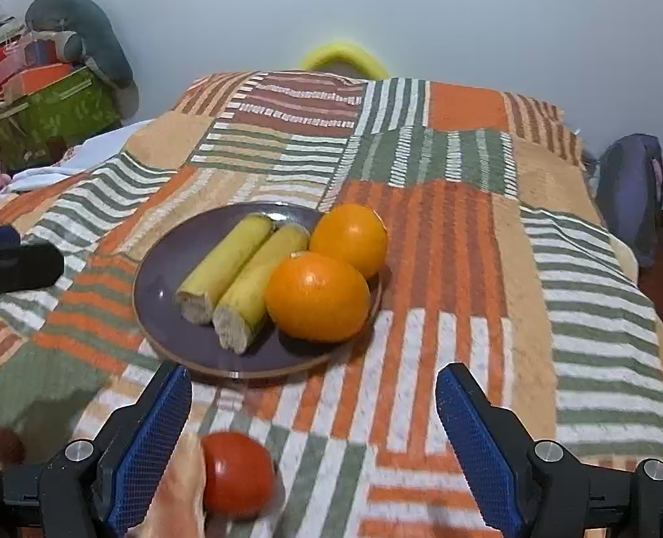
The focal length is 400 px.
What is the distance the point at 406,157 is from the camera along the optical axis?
461 mm

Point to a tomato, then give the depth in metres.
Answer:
(236,474), 0.173 metres

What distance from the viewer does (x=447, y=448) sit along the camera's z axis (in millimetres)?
219

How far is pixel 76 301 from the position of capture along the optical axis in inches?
12.06

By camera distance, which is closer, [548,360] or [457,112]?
[548,360]

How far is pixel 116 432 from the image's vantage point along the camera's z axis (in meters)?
0.07

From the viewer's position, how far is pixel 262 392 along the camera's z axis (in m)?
0.25

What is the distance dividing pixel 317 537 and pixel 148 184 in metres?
0.43

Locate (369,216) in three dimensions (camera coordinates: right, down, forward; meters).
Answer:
(0.028, -0.038, 0.295)

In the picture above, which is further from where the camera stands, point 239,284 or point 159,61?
point 159,61

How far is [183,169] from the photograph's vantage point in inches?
19.00

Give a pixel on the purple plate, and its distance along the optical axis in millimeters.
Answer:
[166,268], 318 millimeters

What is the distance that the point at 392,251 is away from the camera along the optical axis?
0.35m

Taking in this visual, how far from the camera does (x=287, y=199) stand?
0.43 meters

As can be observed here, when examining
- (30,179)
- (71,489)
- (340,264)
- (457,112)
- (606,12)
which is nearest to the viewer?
(71,489)

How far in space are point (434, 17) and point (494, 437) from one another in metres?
1.33

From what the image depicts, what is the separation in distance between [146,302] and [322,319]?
5.59 inches

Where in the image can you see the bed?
[421,381]

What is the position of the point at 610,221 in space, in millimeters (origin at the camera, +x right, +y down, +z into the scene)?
(892, -150, 1067)

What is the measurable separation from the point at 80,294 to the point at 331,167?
31.4cm

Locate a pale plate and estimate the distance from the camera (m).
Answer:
(165, 328), 0.271 m
